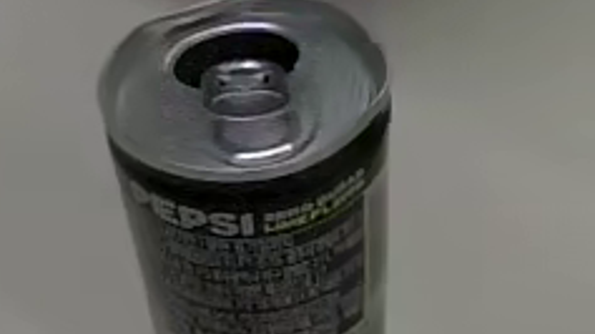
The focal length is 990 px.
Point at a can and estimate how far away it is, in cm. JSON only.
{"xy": [249, 229], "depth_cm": 16.5}
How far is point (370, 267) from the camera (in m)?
0.19
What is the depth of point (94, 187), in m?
0.31
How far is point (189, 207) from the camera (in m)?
0.16
